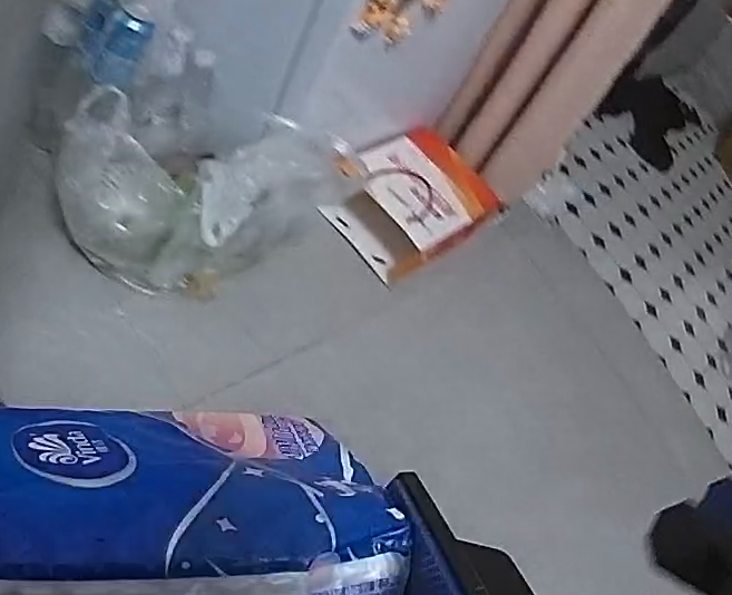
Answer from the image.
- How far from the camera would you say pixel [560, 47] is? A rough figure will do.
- about 1.10m
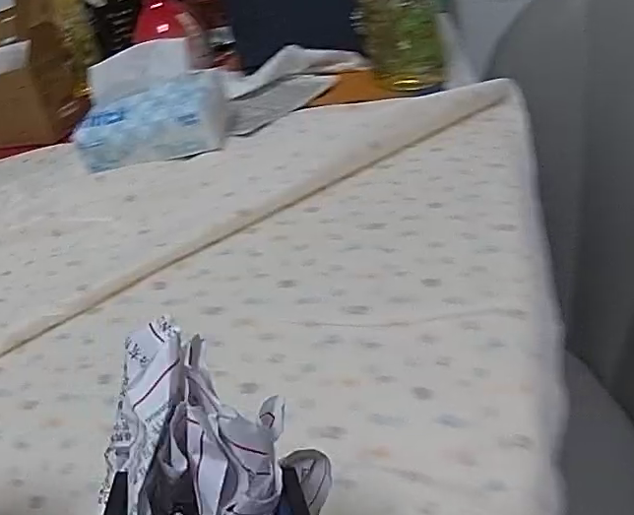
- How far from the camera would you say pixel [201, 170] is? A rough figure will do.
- about 0.50m
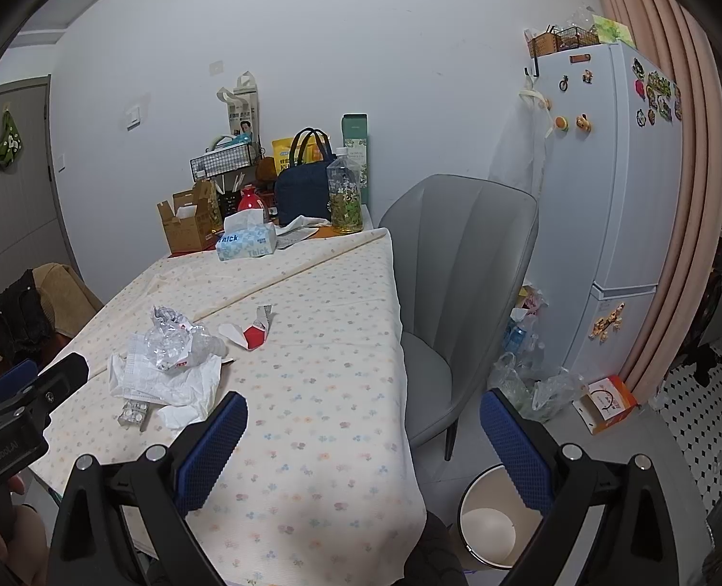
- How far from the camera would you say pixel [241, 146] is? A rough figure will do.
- about 0.91m
